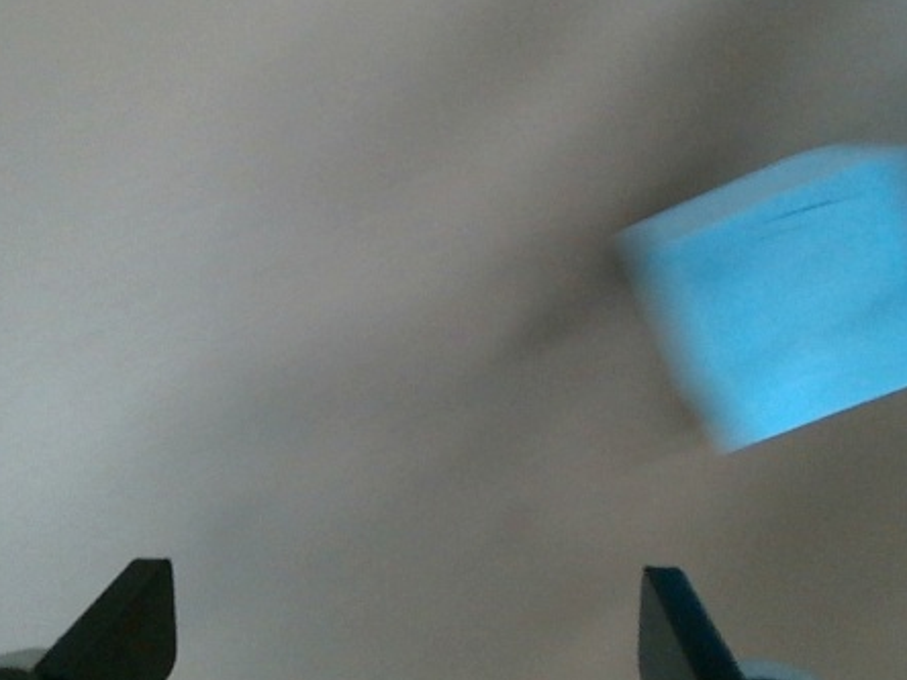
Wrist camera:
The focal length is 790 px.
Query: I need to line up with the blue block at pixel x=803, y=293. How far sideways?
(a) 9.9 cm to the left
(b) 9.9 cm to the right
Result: b
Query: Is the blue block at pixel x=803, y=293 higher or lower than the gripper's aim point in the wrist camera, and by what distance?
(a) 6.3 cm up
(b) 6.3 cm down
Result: a
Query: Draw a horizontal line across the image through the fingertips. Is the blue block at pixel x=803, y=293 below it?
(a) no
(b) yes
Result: a
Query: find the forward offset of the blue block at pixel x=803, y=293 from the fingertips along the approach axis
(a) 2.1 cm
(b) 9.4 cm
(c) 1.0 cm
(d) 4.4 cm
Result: d
